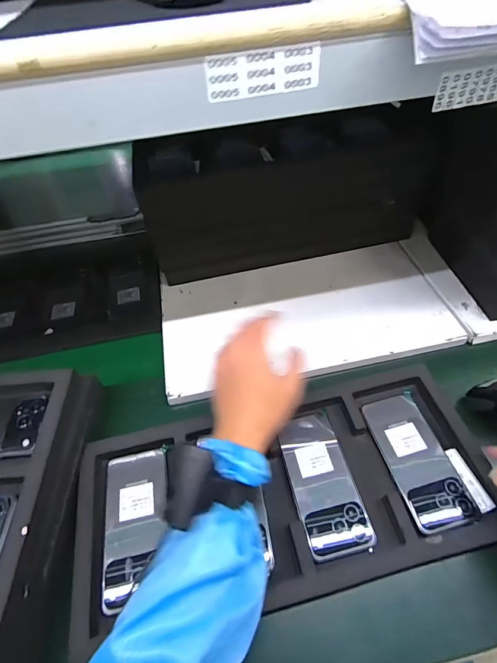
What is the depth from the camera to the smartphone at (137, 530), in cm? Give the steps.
Edge pixels: (124, 456), (117, 613)
Actual size across the view ≈ 18.6 cm
Size in pixels = √((124 − 117)² + (613 − 456)²) = 157 px
Focal length ≈ 350 px
Distance = focal length × actual size ÷ size in pixels = 350 × 18.6 ÷ 157 = 41.5 cm
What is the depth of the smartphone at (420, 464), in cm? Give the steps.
Edge pixels: (396, 395), (461, 526)
Actual size across the view ≈ 18.4 cm
Size in pixels = √((461 − 396)² + (526 − 395)²) = 146 px
Distance = focal length × actual size ÷ size in pixels = 350 × 18.4 ÷ 146 = 44.1 cm
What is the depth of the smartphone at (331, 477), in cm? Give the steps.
Edge pixels: (301, 416), (347, 555)
Actual size across the view ≈ 18.1 cm
Size in pixels = √((347 − 301)² + (555 − 416)²) = 146 px
Distance = focal length × actual size ÷ size in pixels = 350 × 18.1 ÷ 146 = 43.4 cm
